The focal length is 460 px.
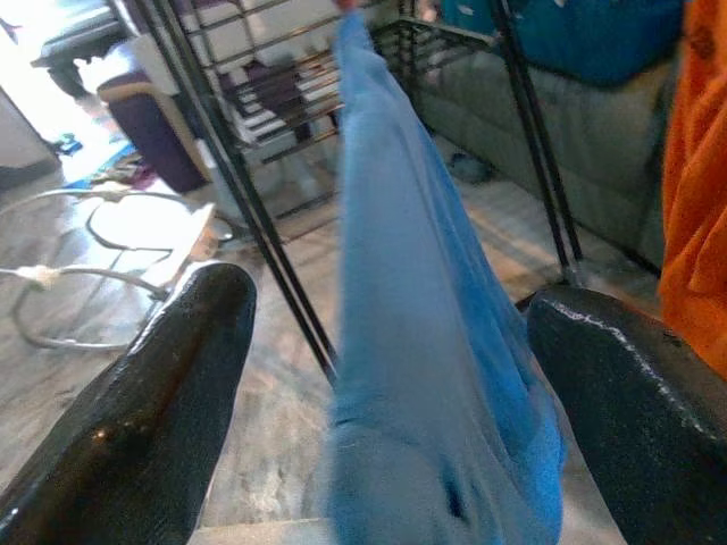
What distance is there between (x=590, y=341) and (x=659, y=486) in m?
0.024

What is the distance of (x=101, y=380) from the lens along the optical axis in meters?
0.063

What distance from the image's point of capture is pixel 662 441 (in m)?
0.063

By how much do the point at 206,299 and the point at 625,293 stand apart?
3.580ft

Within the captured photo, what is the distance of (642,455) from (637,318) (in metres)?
0.022

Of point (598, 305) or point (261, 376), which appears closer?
point (598, 305)

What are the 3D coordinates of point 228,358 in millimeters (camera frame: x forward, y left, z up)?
(84, 25, -16)

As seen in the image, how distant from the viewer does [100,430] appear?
0.183ft

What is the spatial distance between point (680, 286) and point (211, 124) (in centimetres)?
71.8

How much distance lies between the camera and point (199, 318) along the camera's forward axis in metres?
0.075

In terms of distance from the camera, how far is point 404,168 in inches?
9.80

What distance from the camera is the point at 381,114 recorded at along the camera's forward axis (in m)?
0.247

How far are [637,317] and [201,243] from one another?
1305mm

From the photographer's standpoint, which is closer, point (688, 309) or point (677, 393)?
point (677, 393)

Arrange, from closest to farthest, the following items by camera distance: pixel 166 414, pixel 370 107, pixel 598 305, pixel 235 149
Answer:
pixel 166 414 < pixel 598 305 < pixel 370 107 < pixel 235 149

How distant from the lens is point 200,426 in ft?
0.237

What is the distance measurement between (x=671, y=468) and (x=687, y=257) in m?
0.584

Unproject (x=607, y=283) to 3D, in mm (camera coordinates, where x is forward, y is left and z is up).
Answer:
(1024, -546, -29)

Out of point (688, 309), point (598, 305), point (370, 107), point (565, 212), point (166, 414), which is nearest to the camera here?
point (166, 414)

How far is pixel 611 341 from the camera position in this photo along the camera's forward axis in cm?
7.4

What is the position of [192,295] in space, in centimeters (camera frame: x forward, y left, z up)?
(8.2, 3.1, -0.5)

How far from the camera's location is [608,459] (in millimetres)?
75

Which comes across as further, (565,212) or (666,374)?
(565,212)
